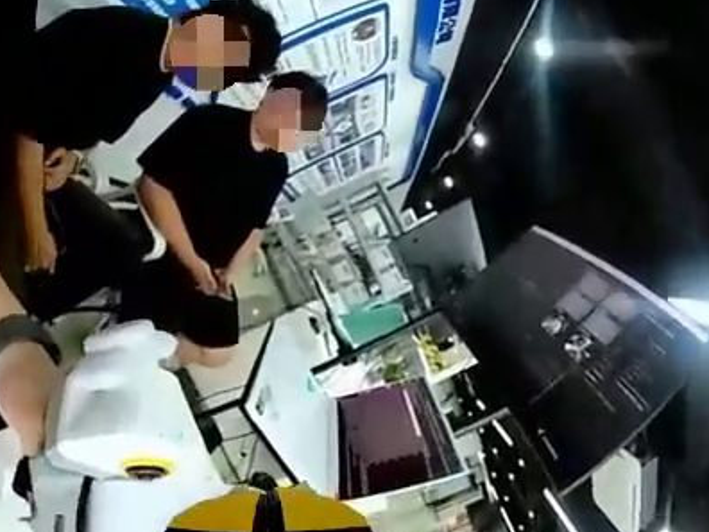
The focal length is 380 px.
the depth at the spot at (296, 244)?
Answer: Around 4550 mm
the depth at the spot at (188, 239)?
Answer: Around 1075 mm
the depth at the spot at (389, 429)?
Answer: Around 701 mm
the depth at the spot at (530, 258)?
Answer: Around 854 mm
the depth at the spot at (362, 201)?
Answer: Around 5506 mm
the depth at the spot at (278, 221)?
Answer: Around 4184 mm
